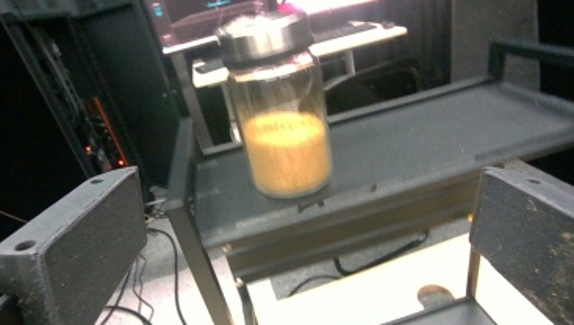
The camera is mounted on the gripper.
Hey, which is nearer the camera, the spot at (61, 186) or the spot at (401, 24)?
spot at (61, 186)
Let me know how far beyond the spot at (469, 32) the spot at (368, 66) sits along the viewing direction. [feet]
3.3
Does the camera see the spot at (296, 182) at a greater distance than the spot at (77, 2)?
no
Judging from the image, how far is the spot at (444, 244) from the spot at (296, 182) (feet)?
1.3
